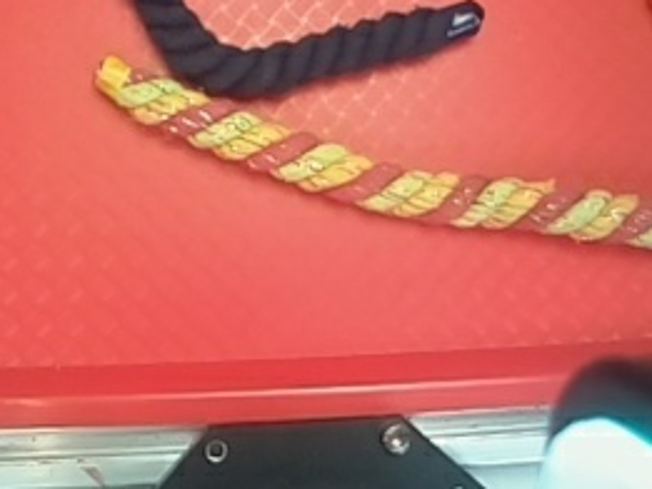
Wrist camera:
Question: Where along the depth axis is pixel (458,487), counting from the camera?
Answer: The depth is 28.8 cm.

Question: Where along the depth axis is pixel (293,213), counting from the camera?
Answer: The depth is 29.7 cm.

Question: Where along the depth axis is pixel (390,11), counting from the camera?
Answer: The depth is 30.1 cm.

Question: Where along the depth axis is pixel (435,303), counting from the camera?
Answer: The depth is 30.4 cm.

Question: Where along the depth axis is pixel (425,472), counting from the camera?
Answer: The depth is 28.6 cm.

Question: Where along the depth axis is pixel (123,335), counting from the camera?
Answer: The depth is 29.0 cm.

